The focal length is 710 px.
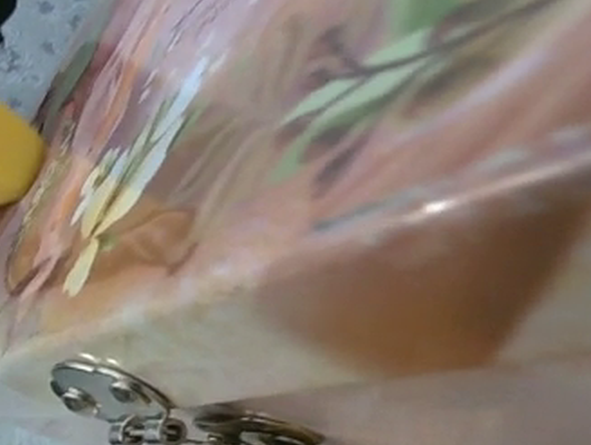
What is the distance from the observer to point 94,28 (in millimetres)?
184

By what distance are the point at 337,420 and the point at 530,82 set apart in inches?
1.95

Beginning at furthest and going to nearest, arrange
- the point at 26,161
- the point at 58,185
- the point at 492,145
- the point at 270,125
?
the point at 26,161
the point at 58,185
the point at 270,125
the point at 492,145

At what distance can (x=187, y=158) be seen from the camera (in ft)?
0.24

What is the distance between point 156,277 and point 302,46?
0.079 ft

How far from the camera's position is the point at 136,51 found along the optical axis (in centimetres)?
13.0

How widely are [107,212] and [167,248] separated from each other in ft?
0.09

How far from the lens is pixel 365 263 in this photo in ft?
0.14

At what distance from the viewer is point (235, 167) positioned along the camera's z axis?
0.202 feet

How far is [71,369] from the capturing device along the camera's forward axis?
80mm

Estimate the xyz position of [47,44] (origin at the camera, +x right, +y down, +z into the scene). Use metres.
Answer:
(-0.227, -0.162, 0.682)

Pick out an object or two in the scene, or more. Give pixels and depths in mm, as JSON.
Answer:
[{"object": "pink picture box", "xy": [506, 107], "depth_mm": 38}, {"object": "metal hasp", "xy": [129, 398], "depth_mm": 79}]

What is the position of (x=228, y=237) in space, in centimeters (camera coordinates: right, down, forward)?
(-0.5, 0.1, 5.6)

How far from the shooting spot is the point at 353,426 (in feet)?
0.25

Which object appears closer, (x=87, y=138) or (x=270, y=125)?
(x=270, y=125)

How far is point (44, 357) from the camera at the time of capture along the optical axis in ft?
0.28

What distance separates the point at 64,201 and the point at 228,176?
6.2cm

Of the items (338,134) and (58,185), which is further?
(58,185)
